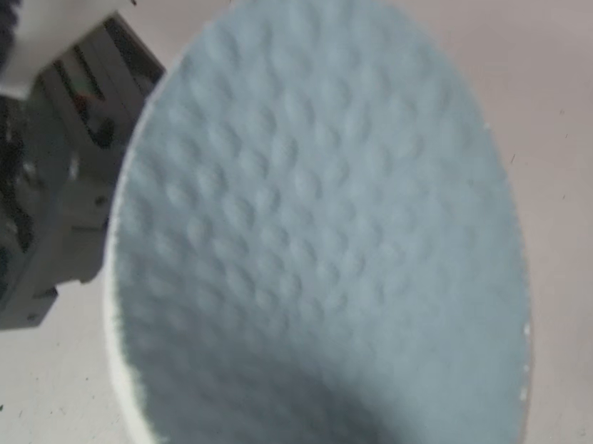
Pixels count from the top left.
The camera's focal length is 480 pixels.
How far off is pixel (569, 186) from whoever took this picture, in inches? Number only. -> 10.7
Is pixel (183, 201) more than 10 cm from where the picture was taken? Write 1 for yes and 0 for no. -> 0
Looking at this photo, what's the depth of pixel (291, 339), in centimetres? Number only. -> 6.3
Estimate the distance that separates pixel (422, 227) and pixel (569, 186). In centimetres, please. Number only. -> 25.0
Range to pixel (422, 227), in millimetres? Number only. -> 64
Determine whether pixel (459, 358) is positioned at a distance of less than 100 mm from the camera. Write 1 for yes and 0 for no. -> 1
